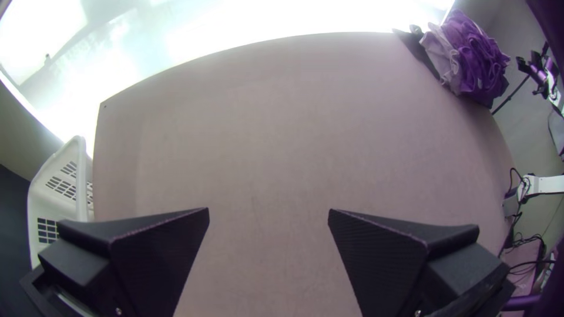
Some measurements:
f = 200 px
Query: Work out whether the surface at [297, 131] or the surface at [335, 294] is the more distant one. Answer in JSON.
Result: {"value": "surface at [297, 131]"}
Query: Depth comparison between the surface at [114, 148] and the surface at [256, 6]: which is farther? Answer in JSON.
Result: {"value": "surface at [256, 6]"}
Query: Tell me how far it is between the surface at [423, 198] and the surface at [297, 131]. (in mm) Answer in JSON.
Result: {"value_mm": 257}
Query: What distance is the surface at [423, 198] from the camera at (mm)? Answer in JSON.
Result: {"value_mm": 277}
